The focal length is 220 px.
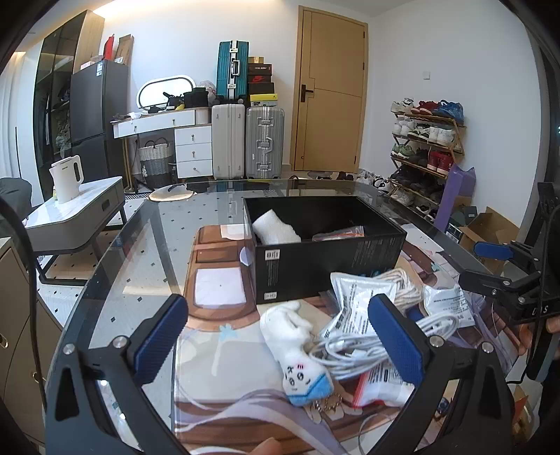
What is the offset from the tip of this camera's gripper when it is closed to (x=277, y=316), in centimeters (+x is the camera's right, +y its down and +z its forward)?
(-0.1, 3.4, 3.7)

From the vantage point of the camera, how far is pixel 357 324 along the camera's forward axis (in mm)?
177

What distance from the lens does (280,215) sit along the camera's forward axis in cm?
29.9

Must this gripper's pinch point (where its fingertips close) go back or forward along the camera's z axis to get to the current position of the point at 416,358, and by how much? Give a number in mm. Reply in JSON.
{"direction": "back", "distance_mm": 74}

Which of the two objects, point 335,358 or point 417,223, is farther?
point 417,223

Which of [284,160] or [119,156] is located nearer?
[119,156]

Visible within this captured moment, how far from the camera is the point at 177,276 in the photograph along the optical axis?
246mm

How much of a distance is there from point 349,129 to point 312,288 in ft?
8.76

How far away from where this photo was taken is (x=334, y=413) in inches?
4.57

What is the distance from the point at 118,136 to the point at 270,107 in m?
1.46

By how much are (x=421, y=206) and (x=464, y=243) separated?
1.944 feet

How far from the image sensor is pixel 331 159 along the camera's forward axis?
253.8 cm

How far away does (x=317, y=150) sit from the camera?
2.45m

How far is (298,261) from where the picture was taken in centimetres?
19.9

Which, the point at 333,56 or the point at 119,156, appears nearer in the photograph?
the point at 119,156

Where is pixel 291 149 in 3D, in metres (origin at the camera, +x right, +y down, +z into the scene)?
(0.148, -0.968, 2.383)

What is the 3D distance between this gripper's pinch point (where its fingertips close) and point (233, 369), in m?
0.09

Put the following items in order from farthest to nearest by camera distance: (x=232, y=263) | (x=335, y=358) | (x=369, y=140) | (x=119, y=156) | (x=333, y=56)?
(x=369, y=140) > (x=333, y=56) > (x=119, y=156) > (x=232, y=263) > (x=335, y=358)

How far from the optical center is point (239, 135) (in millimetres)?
1745

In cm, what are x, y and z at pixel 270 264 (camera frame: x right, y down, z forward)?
(-0.8, 2.9, 19.3)

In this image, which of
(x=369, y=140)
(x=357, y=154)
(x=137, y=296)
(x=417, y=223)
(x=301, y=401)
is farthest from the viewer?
(x=357, y=154)

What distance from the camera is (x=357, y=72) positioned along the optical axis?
77.74 inches

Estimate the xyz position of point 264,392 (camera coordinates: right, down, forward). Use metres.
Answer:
(-0.011, 0.124, 0.133)

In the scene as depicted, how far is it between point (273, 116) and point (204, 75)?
94.9 cm

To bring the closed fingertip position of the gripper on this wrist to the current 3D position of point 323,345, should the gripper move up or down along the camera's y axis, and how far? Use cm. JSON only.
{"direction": "down", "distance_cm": 5.5}

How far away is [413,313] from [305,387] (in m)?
0.17

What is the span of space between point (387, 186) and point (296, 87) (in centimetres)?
145.1
